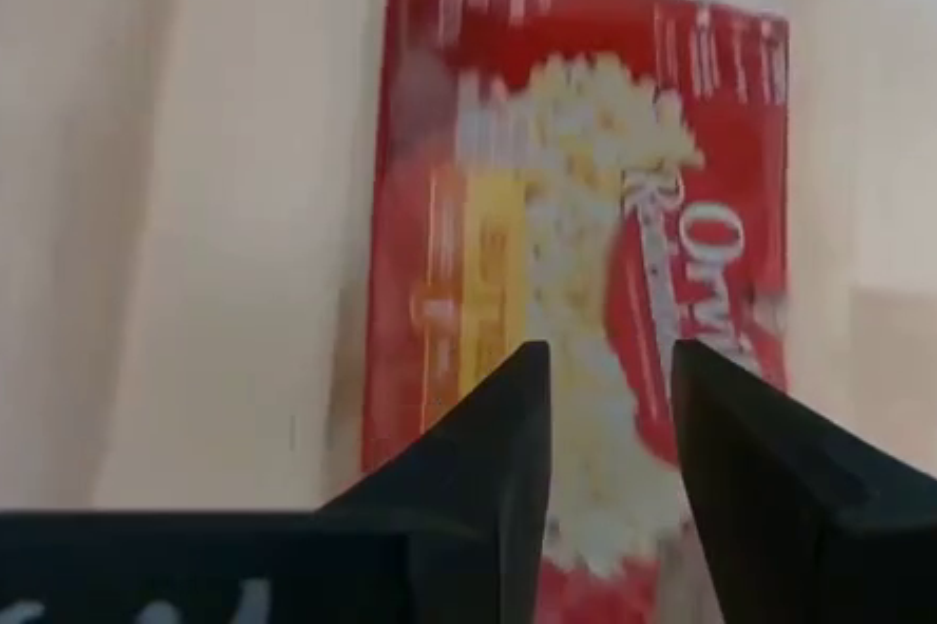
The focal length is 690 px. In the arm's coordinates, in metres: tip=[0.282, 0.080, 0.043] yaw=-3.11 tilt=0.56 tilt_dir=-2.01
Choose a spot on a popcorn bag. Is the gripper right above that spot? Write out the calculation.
Popcorn bag: pixel (581, 188)
Going straight down, the gripper lands at: (534, 357)
Offset right in the picture ~ 0.008 m
Offset up in the picture ~ 0.039 m
Picture right, in the arm's axes = (cos(yaw), sin(yaw)) = (cos(-3.11), sin(-3.11)) = (-1.000, -0.032)
Picture up, in the arm's axes = (-sin(yaw), cos(yaw)) = (0.032, -1.000)
Move = offset right * picture right + offset up * picture up = 0.008 * (-1.000, -0.032) + 0.039 * (0.032, -1.000) = (-0.007, -0.039) m
New position = tip + move = (0.282, 0.080) + (-0.007, -0.039) = (0.275, 0.041) m
Length of the move = sqrt((-0.007)**2 + (-0.039)**2) = 0.040 m
Lined up (within 0.02 m)? 0.040 >= 0.02, so no
